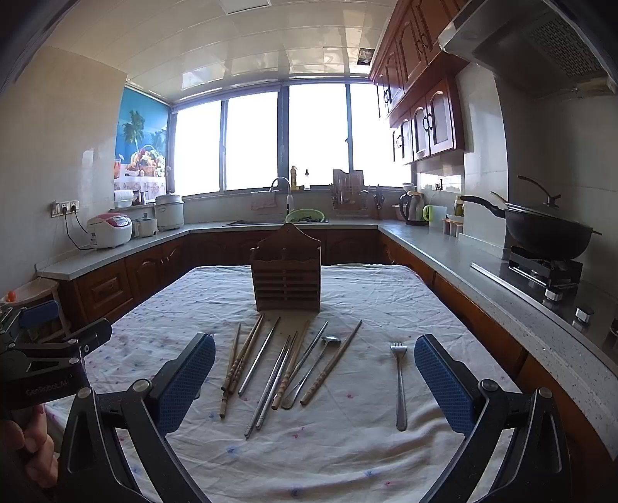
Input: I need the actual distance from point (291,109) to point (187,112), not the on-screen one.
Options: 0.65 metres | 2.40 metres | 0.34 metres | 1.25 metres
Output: 1.25 metres
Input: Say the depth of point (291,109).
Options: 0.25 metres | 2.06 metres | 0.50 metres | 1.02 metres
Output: 2.06 metres
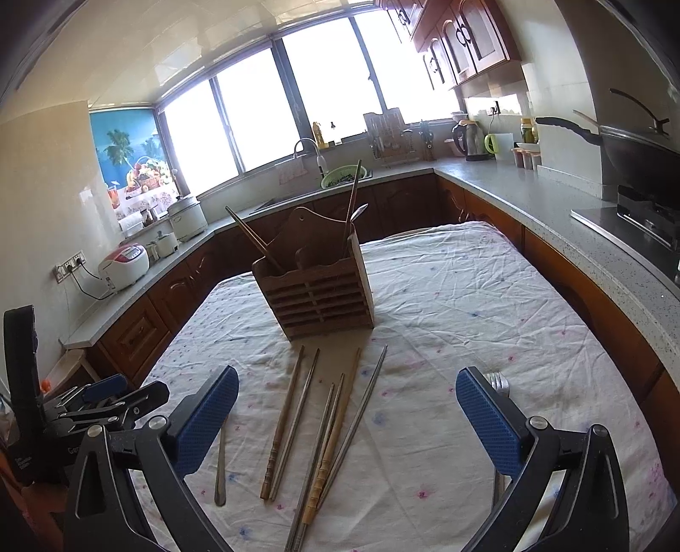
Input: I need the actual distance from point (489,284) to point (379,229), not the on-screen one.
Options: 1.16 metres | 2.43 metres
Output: 1.16 metres
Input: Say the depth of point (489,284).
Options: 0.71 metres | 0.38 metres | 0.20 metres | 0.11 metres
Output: 0.38 metres
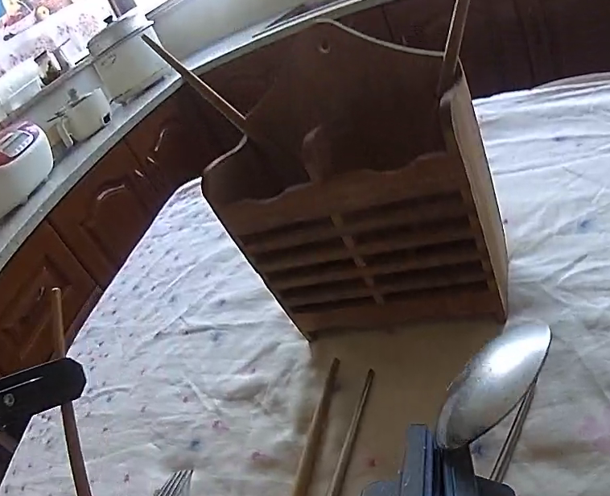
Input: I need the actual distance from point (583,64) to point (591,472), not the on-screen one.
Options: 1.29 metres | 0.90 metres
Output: 1.29 metres
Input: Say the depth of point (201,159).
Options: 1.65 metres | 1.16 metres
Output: 1.65 metres
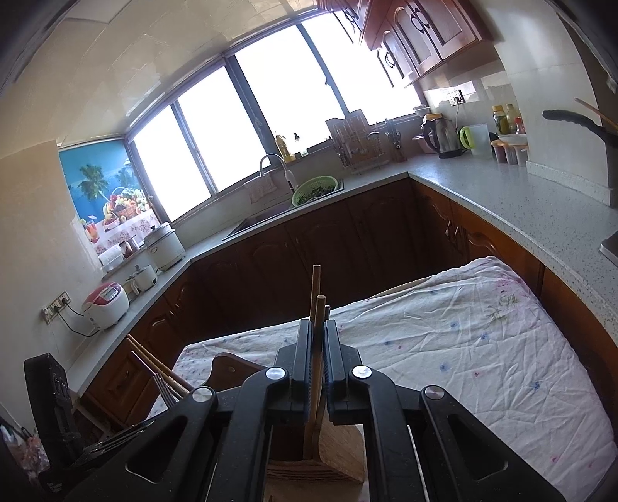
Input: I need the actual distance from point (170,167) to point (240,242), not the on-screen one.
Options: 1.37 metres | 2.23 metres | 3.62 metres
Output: 1.37 metres
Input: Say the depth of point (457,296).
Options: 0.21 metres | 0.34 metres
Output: 0.34 metres
